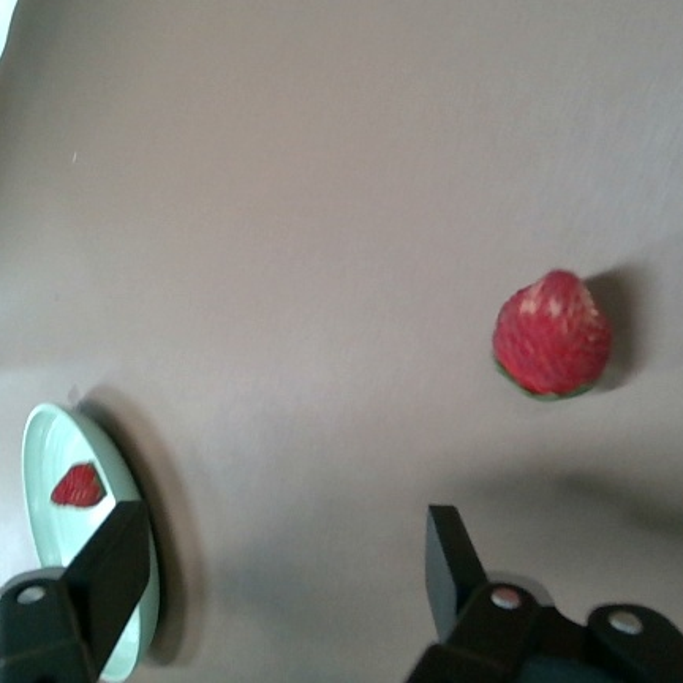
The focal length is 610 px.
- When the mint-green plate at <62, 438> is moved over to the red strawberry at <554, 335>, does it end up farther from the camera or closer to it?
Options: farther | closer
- closer
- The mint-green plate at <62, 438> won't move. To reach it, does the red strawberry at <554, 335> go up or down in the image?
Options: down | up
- down
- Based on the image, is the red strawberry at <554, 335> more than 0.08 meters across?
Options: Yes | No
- No
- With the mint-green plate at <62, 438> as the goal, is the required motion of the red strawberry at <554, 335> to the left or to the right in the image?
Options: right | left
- left
